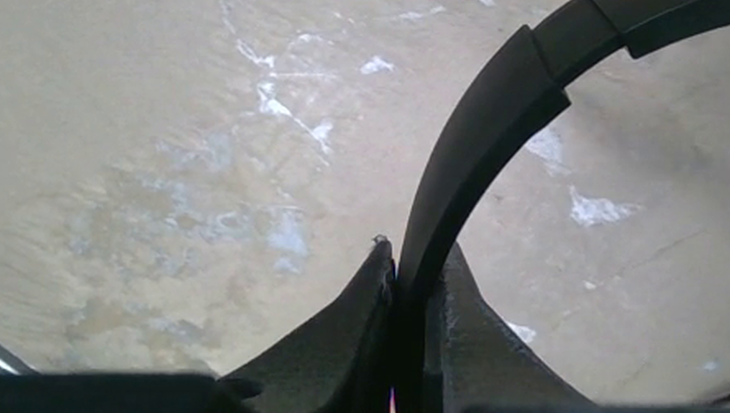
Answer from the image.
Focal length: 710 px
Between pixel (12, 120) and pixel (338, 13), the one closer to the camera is pixel (338, 13).
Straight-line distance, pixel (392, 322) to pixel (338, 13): 20.2 cm.
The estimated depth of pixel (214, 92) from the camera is 30.9 cm.
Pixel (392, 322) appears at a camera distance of 10.4 cm.
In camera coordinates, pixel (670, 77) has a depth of 25.6 cm.
